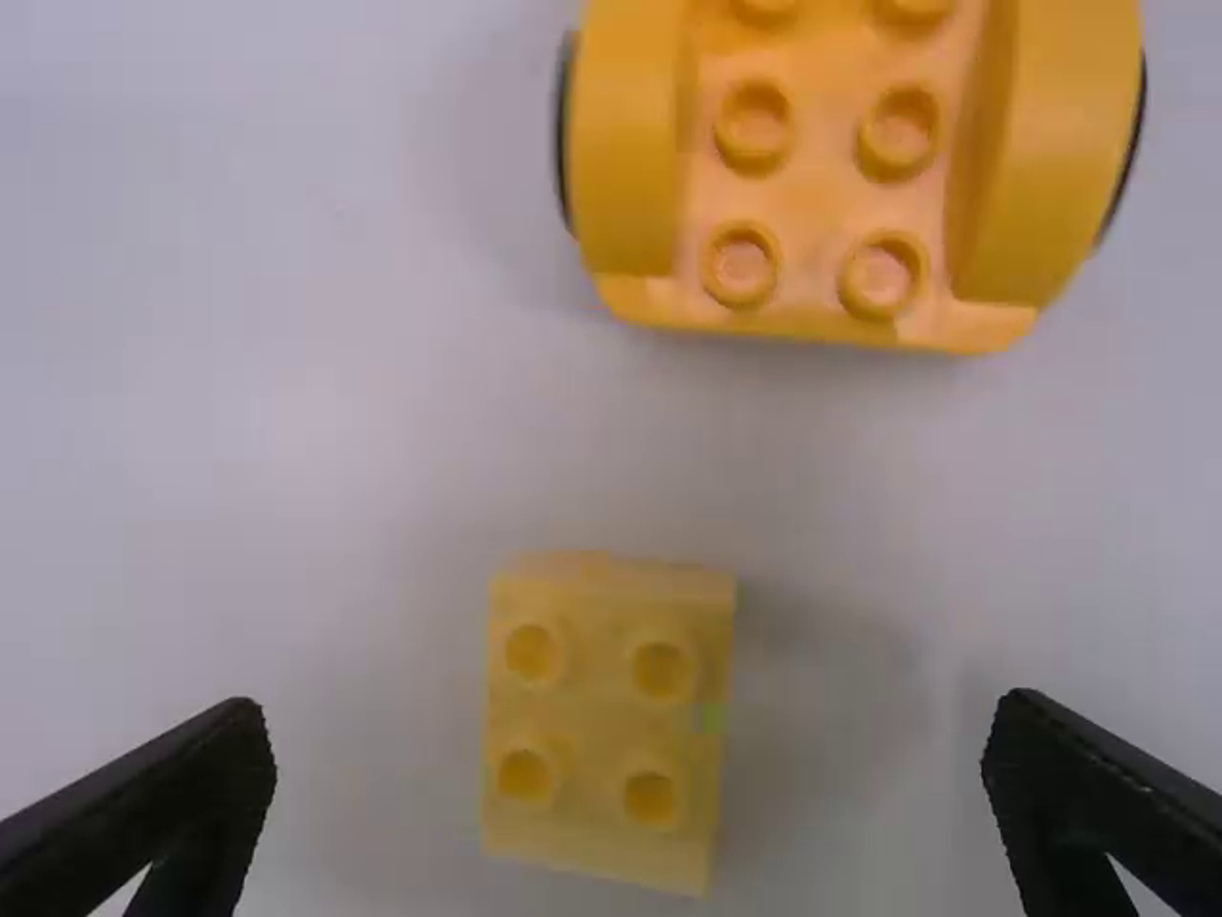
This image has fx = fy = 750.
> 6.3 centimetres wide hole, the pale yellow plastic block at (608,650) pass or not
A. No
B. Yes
B
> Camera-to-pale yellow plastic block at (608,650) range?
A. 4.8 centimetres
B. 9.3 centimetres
B
